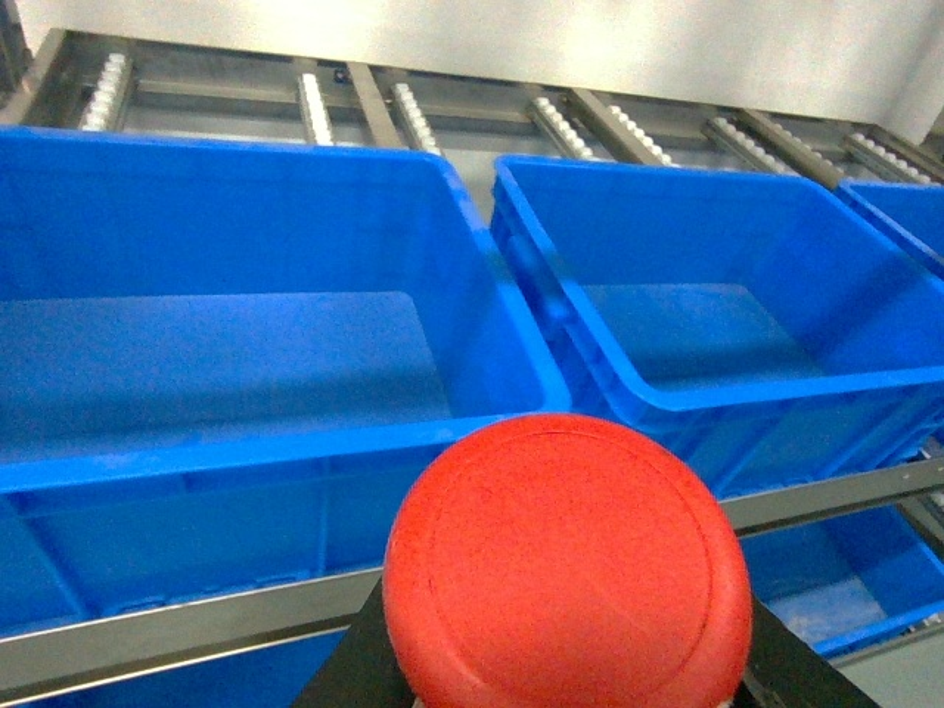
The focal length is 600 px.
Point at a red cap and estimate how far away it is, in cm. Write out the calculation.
Pixel: (568, 567)
Edge pixels: (385, 560), (744, 560)
Span in pixels = 744 − 385 = 359 px
Real span ≈ 4.0 cm
Depth = focal length × real span ÷ span in pixels = 600 × 4.0 ÷ 359 = 6.7 cm
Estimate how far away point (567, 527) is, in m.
0.064
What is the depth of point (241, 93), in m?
1.020
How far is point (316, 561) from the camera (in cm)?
38.1
